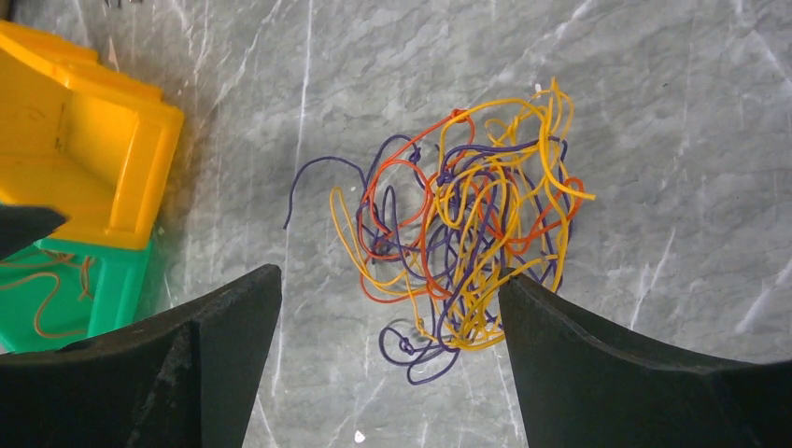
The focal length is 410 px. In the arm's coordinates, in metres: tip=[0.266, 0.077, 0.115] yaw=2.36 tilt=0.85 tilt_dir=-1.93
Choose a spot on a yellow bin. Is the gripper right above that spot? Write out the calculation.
Yellow bin: at (89, 123)
Going straight down, the gripper lands at: (465, 237)
Gap right in the image ≈ -0.362 m
Gap up in the image ≈ 0.085 m
Image right, in the arm's axes = (cos(yaw), sin(yaw)) = (cos(2.36), sin(2.36)) = (-0.710, 0.704)
Image up, in the arm's axes = (-sin(yaw), cos(yaw)) = (-0.704, -0.710)
Move = gap right × image right + gap up × image up = -0.362 × (-0.710, 0.704) + 0.085 × (-0.704, -0.710) = (0.197, -0.315) m
Target = tip + move = (0.266, 0.077) + (0.197, -0.315) = (0.463, -0.238) m
Length of the move = √(0.197² + (-0.315)²) = 0.372 m
Lined up (within 0.02 m)? 0.372 ≥ 0.02, so no
